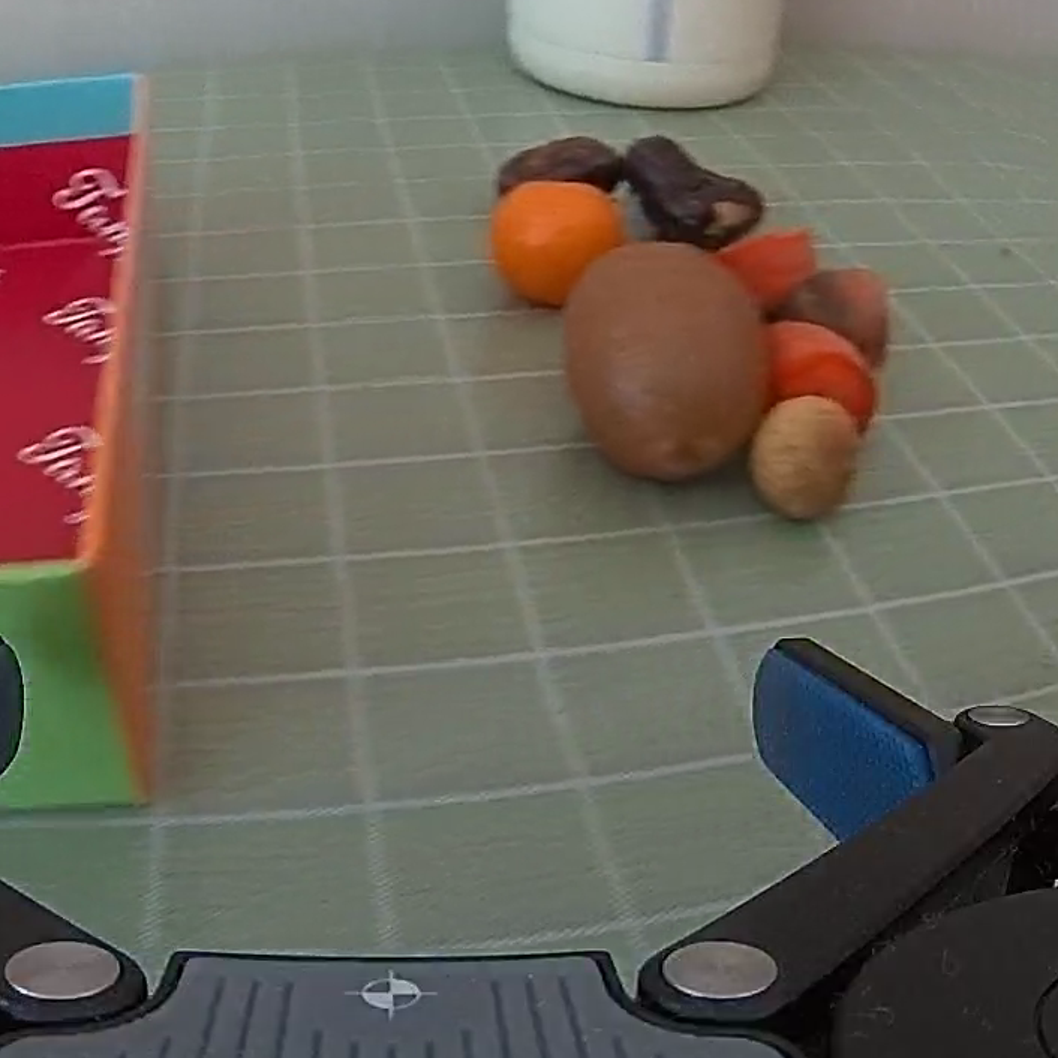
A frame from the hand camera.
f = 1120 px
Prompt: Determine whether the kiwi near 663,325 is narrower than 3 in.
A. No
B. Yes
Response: B

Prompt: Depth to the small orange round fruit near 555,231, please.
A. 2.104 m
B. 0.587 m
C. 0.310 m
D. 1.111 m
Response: C

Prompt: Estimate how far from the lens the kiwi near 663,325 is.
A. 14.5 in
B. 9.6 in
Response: B

